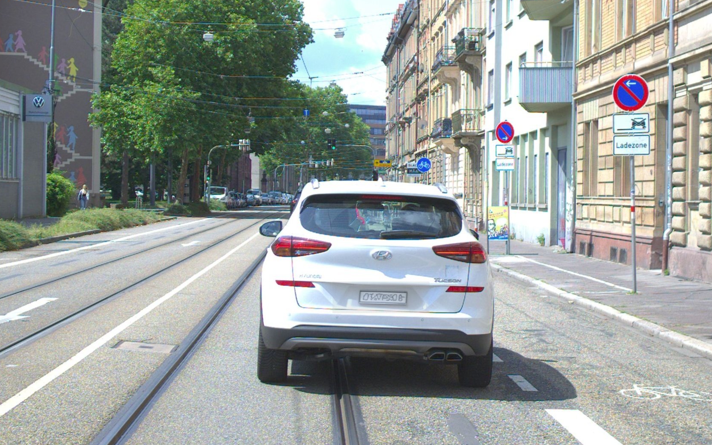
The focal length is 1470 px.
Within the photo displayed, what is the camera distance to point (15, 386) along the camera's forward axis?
11236mm

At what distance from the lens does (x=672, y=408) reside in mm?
11233

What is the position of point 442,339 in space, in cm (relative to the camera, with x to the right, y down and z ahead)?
(62, 83, 1054)

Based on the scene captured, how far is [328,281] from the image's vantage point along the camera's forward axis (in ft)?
34.8

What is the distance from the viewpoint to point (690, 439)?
9.82 meters

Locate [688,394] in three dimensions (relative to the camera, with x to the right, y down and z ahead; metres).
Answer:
(2.75, 1.41, 12.17)

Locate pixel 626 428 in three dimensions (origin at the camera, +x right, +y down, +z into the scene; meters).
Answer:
(1.87, 1.42, 10.16)

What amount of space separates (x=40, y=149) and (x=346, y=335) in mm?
58255

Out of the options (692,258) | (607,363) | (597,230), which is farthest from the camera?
(597,230)

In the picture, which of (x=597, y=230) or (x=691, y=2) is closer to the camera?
(x=691, y=2)

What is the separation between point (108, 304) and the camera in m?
19.3

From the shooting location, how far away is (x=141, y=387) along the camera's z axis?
11.6 meters

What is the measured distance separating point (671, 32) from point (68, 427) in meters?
22.4

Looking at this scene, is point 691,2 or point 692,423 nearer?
point 692,423

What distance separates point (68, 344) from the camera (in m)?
14.4

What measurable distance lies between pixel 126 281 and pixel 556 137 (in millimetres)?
23208

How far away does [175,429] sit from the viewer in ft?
31.4

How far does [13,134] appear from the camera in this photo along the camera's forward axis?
6127cm

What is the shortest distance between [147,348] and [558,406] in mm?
4795

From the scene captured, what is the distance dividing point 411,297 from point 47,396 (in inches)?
109

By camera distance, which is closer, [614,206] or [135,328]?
[135,328]

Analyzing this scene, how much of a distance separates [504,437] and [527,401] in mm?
1770

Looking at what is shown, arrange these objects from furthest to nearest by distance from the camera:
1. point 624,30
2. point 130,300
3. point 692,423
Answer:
point 624,30
point 130,300
point 692,423
